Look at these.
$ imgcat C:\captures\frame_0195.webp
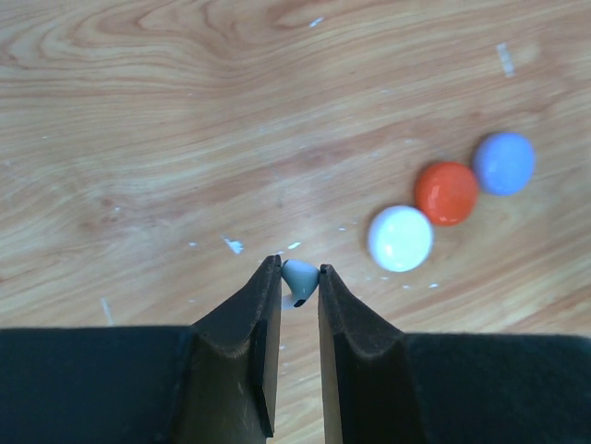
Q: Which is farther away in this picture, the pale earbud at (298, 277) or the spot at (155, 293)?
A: spot at (155, 293)
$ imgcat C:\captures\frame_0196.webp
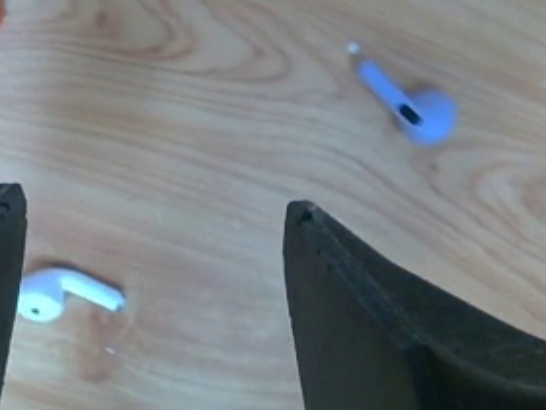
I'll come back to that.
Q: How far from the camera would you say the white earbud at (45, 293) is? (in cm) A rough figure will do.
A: 22
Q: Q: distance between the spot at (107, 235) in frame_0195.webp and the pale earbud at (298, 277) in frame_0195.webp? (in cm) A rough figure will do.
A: 16
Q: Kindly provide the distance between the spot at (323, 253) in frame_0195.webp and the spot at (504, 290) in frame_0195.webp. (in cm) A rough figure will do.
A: 18
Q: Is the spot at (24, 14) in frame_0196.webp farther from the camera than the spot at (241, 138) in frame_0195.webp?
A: no
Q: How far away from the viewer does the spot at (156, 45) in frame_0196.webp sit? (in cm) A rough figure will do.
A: 22
